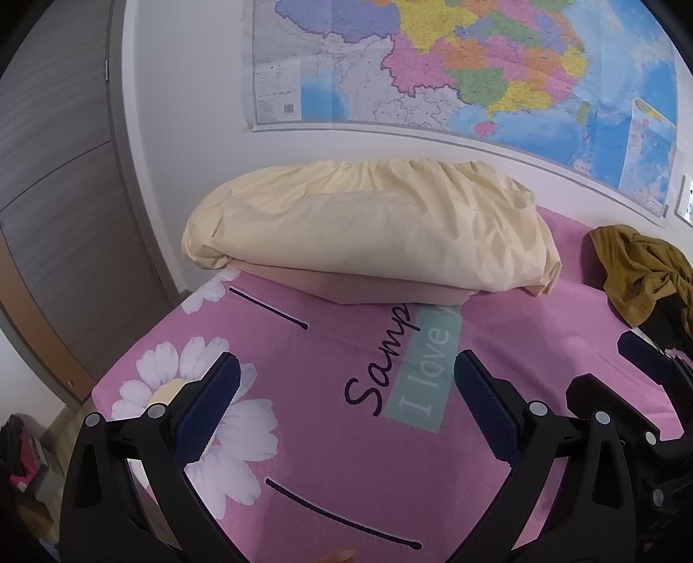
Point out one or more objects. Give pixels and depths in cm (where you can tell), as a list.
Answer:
- folded beige cloth [373, 288]: 26.0 cm
- floor [63, 438]
- cream pillow [373, 234]
- crumpled olive-brown garment [641, 271]
- bed [338, 455]: 14.6 cm

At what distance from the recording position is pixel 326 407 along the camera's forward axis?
176 mm

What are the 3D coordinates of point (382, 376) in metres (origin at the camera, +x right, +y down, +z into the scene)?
(0.029, 0.077, 0.196)

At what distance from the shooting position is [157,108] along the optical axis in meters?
0.670

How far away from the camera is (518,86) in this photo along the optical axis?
0.870 feet

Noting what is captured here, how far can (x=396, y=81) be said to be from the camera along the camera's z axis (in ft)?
1.183

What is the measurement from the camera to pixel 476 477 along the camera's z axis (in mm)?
124

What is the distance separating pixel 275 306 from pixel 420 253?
14.7 centimetres

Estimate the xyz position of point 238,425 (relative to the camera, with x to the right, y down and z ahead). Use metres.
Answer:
(-0.077, 0.107, 0.159)

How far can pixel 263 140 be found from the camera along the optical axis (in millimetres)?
570

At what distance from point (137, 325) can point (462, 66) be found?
156.6 cm

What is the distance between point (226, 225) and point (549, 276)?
382 mm

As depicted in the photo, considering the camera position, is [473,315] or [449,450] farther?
[473,315]

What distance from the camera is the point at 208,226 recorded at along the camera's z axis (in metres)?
0.301

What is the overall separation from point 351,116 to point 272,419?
497 mm

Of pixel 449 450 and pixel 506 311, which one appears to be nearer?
pixel 449 450

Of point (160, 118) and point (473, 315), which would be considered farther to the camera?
point (160, 118)

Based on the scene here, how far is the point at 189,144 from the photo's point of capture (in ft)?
2.309
